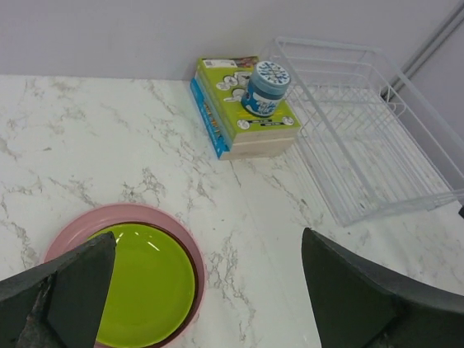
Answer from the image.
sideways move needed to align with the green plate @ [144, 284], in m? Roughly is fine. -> That's 0.08 meters to the left.
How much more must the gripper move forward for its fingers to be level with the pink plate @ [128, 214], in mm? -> Approximately 190 millimeters.
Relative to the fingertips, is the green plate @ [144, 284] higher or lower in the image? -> In the image, the green plate @ [144, 284] appears lower than the fingertips.
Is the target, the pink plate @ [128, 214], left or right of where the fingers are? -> Left, that's it.
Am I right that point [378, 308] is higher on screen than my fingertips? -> No.
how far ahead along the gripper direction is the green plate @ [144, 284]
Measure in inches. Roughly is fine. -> Close to 4 inches.
